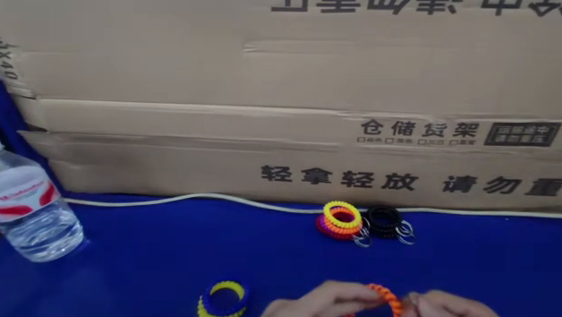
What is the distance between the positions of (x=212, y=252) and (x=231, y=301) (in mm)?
148

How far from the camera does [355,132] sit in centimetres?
35.3

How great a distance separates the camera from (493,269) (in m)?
0.457

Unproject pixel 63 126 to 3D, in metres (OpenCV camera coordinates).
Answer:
(-0.304, -0.065, 0.417)

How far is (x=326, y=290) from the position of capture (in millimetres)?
271

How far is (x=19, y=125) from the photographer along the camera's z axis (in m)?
0.452

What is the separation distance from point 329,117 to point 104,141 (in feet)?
1.069

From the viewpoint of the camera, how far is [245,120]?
0.364m

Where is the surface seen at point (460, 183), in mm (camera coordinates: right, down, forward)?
(264, 45, 414)

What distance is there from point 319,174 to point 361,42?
0.850 feet

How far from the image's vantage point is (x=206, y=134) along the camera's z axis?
1.296 ft

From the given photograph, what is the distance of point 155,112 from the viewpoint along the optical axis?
36.7 centimetres

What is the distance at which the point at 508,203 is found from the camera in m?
0.438

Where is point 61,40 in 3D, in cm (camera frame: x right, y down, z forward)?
(-26.1, -18.7, 32.2)

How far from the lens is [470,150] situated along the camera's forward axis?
35.4 centimetres

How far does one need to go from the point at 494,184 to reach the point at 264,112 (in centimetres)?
36.0
